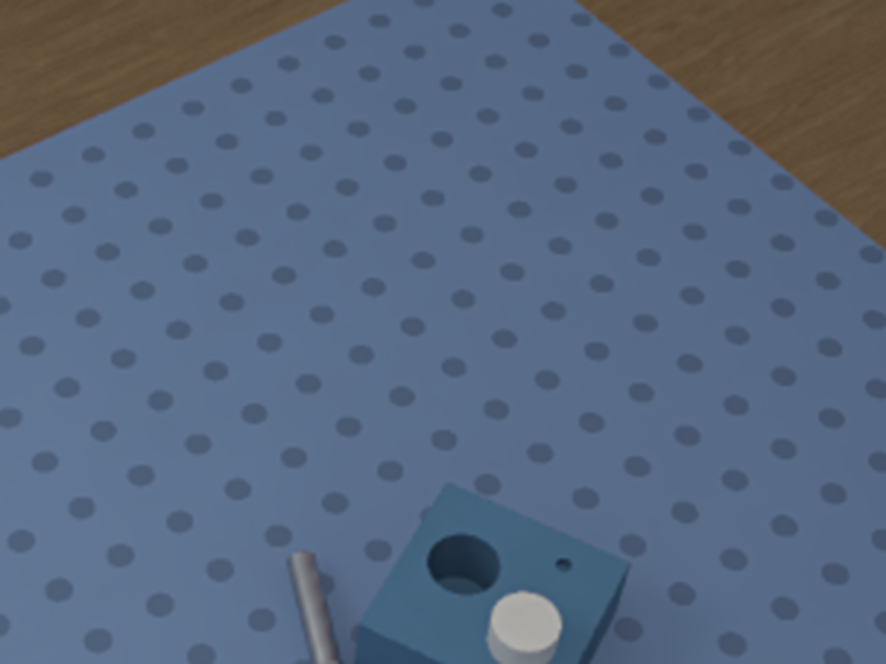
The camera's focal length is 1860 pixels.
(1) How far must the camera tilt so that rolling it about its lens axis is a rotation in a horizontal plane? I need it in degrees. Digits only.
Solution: 42
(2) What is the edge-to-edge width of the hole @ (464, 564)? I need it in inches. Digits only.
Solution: 1.2
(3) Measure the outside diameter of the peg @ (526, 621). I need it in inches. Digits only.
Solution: 1.1
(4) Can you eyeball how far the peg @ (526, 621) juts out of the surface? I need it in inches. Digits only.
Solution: 0.6
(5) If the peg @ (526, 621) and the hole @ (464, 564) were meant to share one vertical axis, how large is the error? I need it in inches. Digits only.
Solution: 1.6
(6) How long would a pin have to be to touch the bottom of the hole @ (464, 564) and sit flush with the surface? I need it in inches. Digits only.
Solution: 1.2
